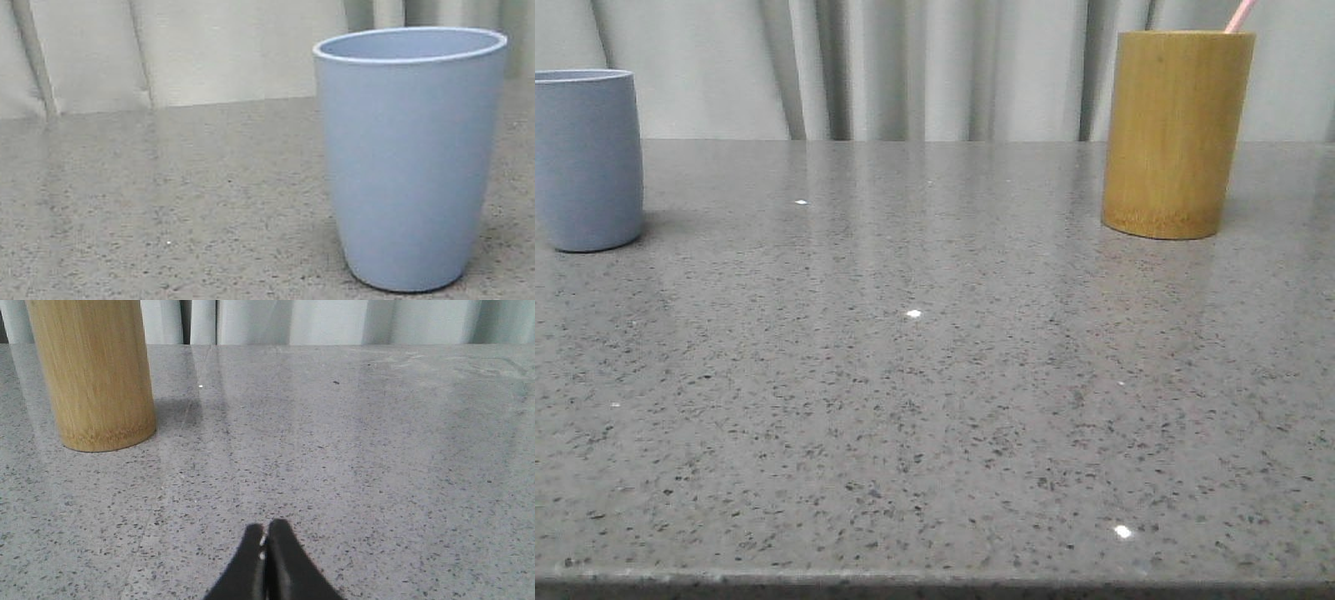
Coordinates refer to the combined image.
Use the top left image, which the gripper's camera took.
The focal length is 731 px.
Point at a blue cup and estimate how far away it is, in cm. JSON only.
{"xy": [410, 155], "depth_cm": 28.7}
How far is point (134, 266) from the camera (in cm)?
36.7
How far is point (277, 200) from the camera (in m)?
0.44
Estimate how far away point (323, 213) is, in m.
0.41
